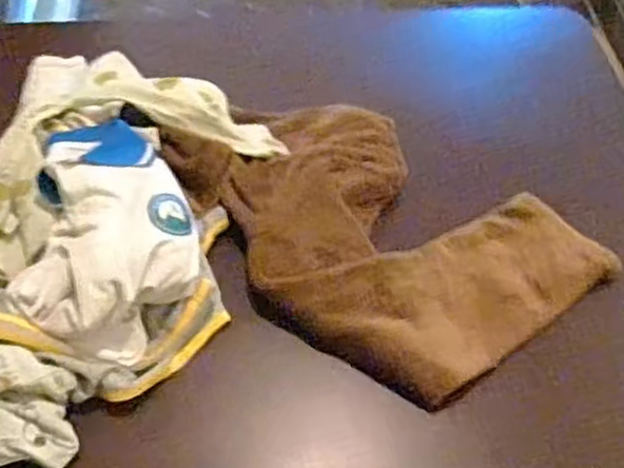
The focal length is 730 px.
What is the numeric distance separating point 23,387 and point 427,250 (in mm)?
459

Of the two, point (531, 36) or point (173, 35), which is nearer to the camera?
point (531, 36)

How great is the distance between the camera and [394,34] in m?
1.757

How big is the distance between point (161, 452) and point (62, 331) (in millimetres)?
309

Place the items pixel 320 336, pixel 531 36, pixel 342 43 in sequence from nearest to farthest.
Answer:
1. pixel 320 336
2. pixel 531 36
3. pixel 342 43

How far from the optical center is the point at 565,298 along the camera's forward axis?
82.9 centimetres

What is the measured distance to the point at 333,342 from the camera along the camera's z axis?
2.627 feet

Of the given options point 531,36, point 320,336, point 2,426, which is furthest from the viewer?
point 531,36

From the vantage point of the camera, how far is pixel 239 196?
829 mm

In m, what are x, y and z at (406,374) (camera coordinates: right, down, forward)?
(0.098, 0.147, 0.770)

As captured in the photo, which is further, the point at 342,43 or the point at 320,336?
the point at 342,43

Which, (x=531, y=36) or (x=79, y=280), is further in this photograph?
(x=531, y=36)

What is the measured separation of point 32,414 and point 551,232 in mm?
590

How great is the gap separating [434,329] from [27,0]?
104.4 centimetres

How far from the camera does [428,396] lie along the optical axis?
760 mm

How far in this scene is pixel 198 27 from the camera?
195.9 centimetres

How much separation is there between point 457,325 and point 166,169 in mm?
357

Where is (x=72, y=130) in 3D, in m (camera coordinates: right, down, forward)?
(-0.271, -0.117, 0.819)

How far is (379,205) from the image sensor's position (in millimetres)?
874

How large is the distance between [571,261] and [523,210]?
9.3 cm

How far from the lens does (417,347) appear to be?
772mm

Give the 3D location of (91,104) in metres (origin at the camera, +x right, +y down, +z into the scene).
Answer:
(-0.257, -0.150, 0.844)

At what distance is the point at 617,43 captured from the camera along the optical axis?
1951mm
